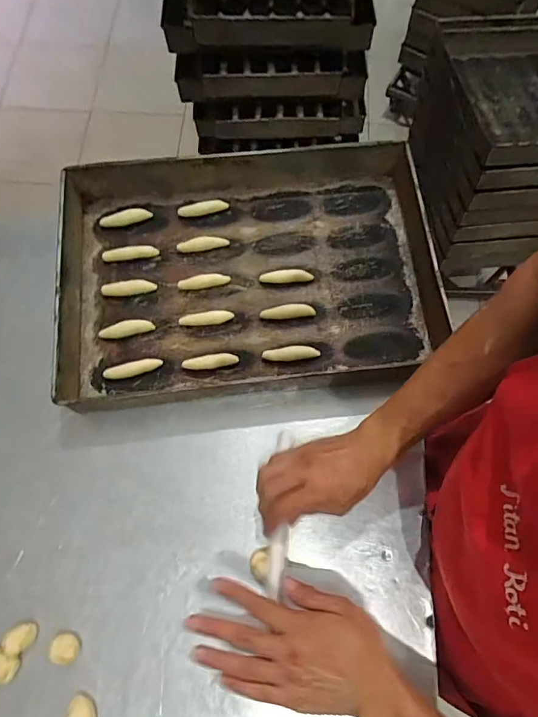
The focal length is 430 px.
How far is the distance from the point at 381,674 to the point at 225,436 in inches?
12.40

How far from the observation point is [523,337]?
1.297 ft

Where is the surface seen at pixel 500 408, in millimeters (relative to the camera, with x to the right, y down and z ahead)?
(181, 40, 326)

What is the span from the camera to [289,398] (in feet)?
1.899

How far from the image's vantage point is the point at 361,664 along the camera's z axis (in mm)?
370

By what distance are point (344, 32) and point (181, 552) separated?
1.174m

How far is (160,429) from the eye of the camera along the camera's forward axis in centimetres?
57.0

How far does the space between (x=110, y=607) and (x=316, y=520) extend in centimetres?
26.1

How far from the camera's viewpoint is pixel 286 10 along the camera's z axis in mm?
1122

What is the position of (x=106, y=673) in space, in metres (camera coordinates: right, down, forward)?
(-0.180, 0.351, 0.457)

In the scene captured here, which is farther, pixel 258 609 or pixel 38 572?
pixel 38 572

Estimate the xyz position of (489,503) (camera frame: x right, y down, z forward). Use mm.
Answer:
(171, 113, 316)

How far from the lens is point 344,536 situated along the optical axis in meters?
0.503

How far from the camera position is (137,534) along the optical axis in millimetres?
523

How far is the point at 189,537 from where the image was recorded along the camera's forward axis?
519 millimetres

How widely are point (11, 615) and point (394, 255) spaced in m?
0.688

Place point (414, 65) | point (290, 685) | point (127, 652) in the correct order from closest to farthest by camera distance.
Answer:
point (290, 685)
point (127, 652)
point (414, 65)

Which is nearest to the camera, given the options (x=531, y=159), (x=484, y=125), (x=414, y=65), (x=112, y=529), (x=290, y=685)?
(x=290, y=685)

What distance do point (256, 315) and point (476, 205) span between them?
893mm

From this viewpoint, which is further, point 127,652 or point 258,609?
point 127,652

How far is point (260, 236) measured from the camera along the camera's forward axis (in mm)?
683

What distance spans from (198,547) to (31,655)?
0.213m

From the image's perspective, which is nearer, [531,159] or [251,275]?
[251,275]
